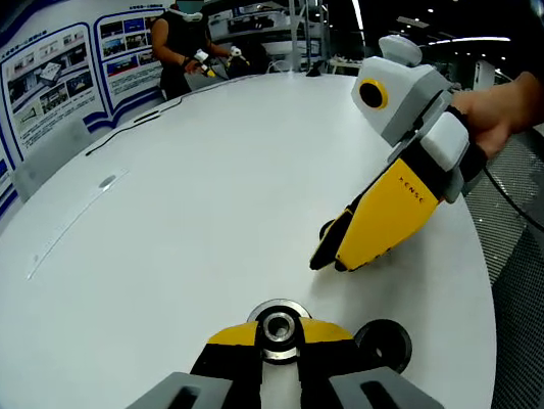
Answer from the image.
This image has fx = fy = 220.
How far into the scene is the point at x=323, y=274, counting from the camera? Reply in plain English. Close to 16.3cm.
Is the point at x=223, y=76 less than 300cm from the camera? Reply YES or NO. YES
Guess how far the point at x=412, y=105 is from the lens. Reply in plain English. 12.2cm from the camera.
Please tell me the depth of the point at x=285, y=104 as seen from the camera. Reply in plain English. 58.1cm or so.
